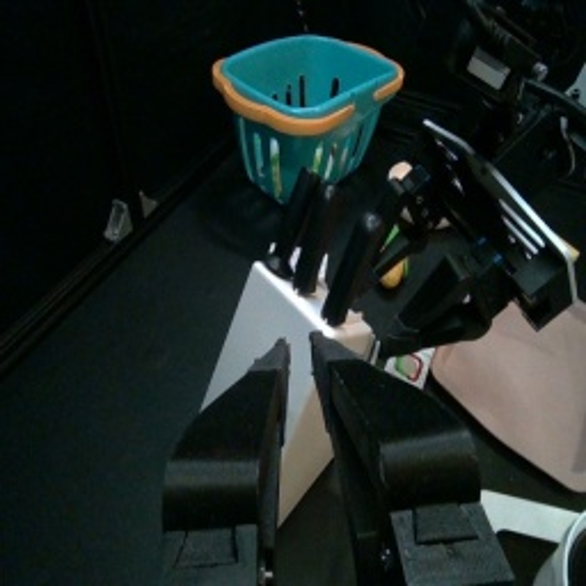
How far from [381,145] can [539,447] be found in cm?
45.5

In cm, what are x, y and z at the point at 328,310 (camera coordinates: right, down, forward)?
(2.4, 0.6, 20.9)

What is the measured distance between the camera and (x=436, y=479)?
7.1 cm

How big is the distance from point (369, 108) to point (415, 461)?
471mm

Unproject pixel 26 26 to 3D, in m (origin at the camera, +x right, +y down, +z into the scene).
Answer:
(-0.215, -0.167, 0.292)

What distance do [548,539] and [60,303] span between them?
457mm

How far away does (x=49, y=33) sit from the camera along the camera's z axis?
0.308 metres

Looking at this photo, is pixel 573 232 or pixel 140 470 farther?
pixel 573 232

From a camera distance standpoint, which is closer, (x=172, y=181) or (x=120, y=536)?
(x=120, y=536)

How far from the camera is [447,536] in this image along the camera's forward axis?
67 mm

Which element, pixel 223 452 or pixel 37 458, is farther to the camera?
pixel 37 458

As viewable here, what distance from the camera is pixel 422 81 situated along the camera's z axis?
75.6 cm

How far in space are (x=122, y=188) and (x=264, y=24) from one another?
1.199 feet

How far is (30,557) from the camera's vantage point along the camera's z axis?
0.802ft

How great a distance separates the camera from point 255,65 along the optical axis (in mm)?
513

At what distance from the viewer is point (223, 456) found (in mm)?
74

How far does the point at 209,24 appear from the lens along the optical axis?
19.35 inches
